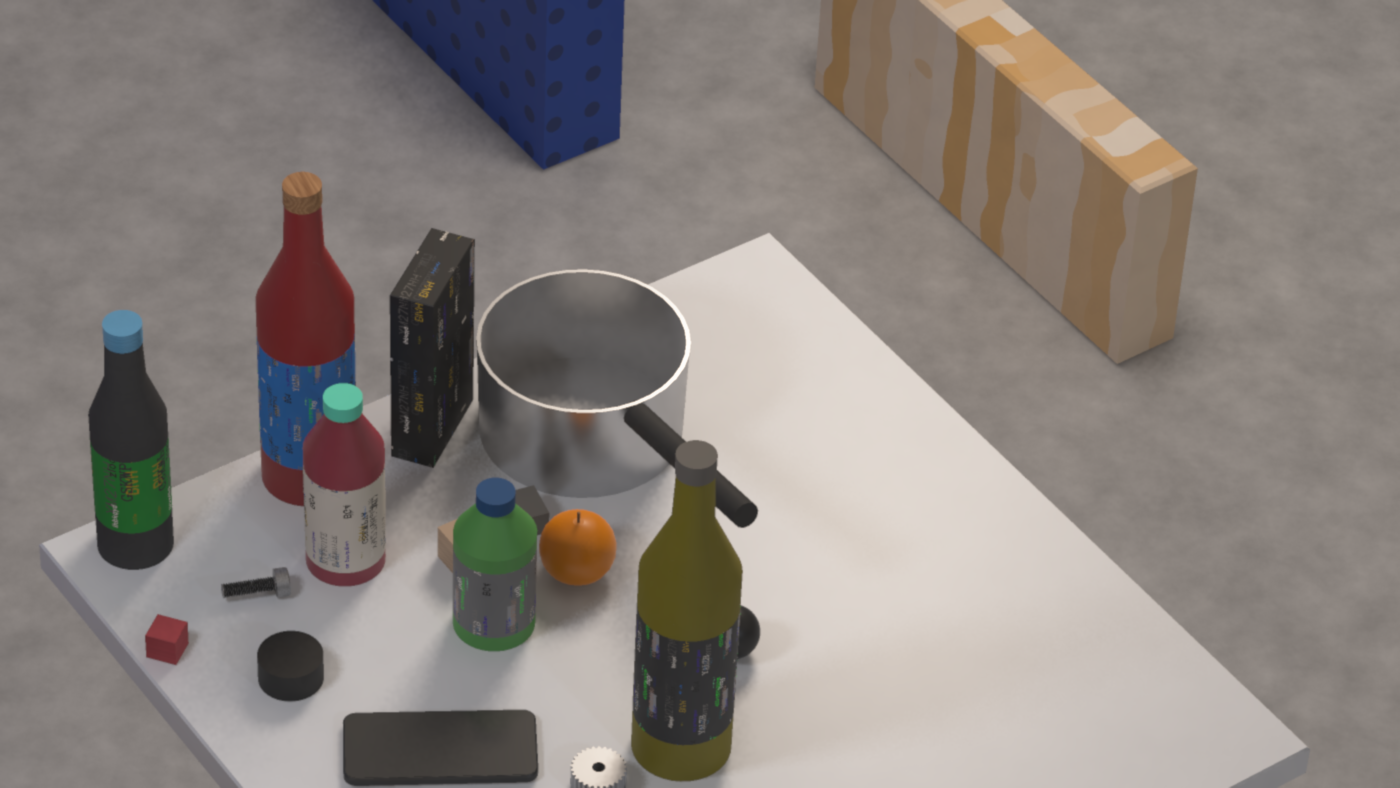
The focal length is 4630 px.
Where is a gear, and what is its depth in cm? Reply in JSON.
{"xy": [598, 769], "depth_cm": 344.8}
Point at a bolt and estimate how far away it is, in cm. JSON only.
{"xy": [260, 585], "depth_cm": 357.3}
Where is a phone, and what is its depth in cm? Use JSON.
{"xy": [440, 747], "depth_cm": 346.3}
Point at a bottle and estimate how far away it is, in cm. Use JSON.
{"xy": [494, 570], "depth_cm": 349.1}
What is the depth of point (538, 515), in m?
3.63
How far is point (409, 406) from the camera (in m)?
3.66
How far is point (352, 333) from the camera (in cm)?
357.3
